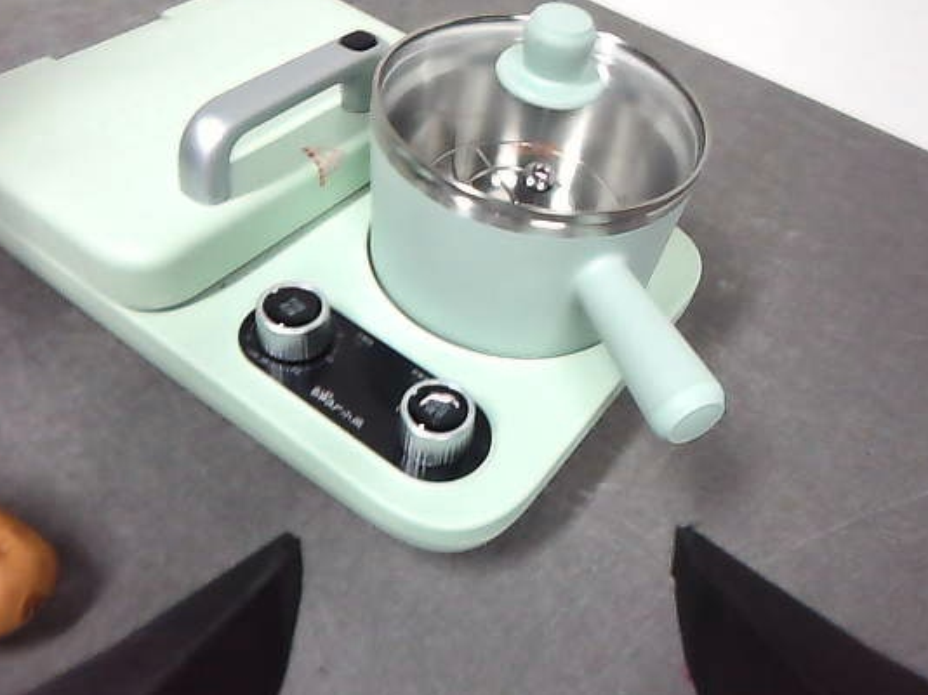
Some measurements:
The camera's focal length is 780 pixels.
A crop window is centered on the mint-green small steamer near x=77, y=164. To re-center it on the chrome handle, which way should it slide, left or right? Answer: right
With image x growing to the right, if the target is the chrome handle and the gripper is at the mint-green small steamer, is the error (target x minus gripper x) positive or negative? Answer: positive
Plotting raw top-origin pixel (x, y) centers on a standard y-up chart, which point sits nearer the chart's bottom, the chrome handle or the mint-green small steamer? Answer: the chrome handle
